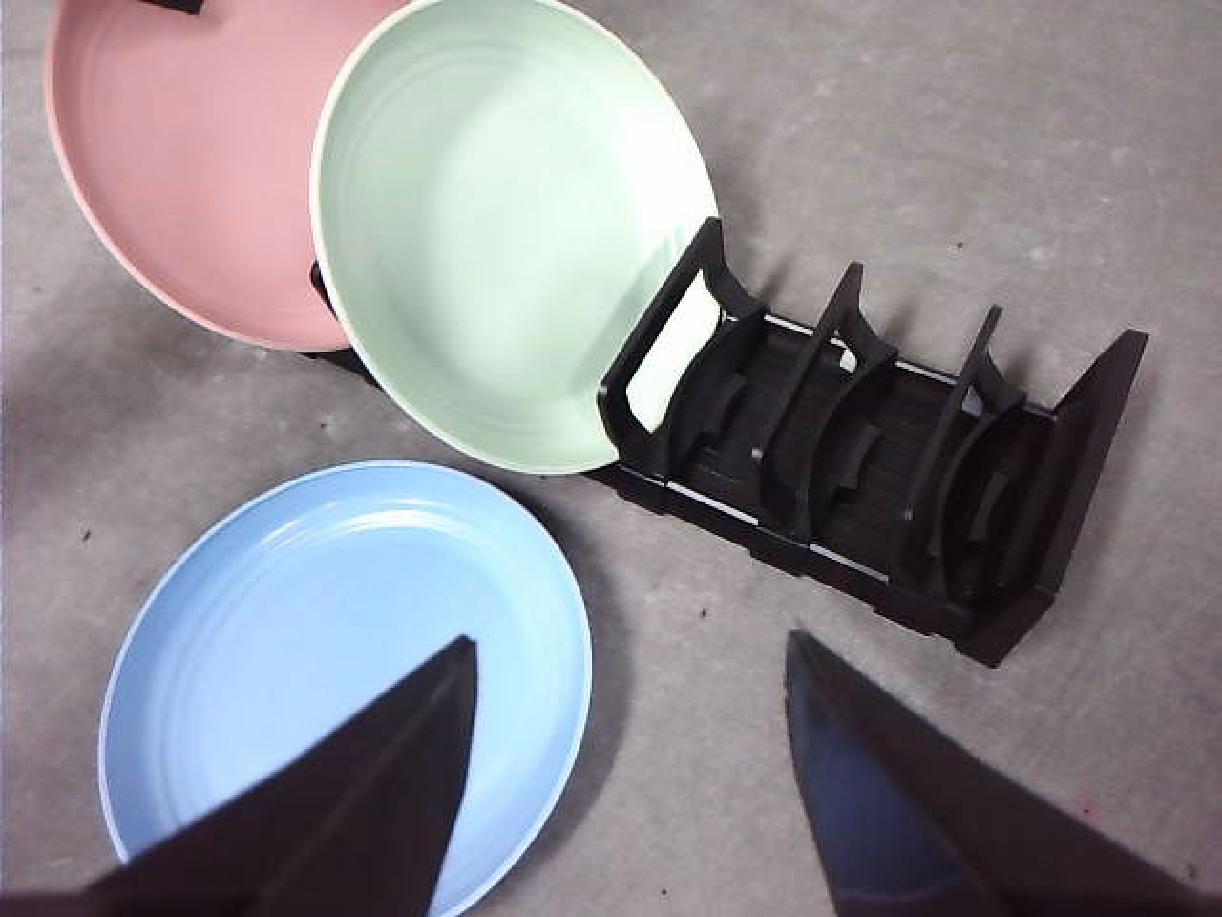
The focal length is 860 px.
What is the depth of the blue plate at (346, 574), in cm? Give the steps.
Real size ≈ 19.2 cm
Edges: (128, 635), (585, 717)
Apparent size = √((585 - 128)² + (717 - 635)²) = 464 px
Distance = focal length × real size / apparent size = 860 × 19.2 / 464 = 35.6 cm
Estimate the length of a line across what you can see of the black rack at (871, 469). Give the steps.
Real size ≈ 17.7 cm
Edges: (626, 342), (1086, 506)
Apparent size = √((1086 - 626)² + (506 - 342)²) = 488 px
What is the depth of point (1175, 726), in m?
0.328
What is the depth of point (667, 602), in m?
0.374
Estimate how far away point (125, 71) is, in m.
0.375
